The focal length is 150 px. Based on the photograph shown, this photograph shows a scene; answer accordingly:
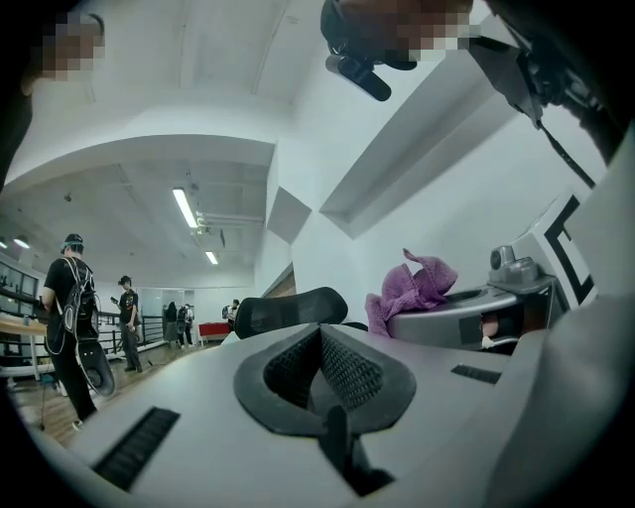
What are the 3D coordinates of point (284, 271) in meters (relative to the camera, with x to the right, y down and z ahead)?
(-0.363, 0.183, 1.518)

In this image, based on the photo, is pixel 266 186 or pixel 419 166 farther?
pixel 266 186

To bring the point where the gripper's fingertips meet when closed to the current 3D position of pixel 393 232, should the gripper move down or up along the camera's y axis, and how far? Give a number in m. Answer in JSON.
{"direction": "up", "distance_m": 0.141}

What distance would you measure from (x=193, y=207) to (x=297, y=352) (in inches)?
133.98

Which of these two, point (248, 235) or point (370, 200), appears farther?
point (248, 235)

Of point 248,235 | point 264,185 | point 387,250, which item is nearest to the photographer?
point 387,250

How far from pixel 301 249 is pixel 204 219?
9.036ft

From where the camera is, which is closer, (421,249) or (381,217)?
(421,249)

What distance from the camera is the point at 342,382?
7.5 centimetres

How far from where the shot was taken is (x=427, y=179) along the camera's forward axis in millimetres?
450

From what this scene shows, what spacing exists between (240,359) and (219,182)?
305.0 cm

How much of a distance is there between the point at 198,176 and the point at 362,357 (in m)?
3.176

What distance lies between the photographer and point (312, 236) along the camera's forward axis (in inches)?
30.80

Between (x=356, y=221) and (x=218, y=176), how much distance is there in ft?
8.497

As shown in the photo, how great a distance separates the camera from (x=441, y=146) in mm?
385

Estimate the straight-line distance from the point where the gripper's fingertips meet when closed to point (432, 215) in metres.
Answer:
0.546

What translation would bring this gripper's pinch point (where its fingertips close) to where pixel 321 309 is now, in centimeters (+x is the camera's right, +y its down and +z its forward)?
(0.2, 16.4, 45.6)

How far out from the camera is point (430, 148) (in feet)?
1.372

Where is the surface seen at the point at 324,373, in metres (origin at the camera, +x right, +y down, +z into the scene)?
(0.004, 0.088, 0.092)

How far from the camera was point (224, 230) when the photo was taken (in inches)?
117.63

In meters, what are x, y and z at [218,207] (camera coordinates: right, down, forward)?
(-2.109, -0.965, 2.728)

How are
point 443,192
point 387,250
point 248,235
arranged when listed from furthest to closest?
point 248,235 > point 387,250 > point 443,192

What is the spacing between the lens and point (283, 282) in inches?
70.54

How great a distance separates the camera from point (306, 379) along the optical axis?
8.4 centimetres

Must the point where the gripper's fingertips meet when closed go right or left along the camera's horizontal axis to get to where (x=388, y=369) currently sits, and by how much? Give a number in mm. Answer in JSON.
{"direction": "right", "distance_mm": 22}

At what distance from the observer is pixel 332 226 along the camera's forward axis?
0.790m
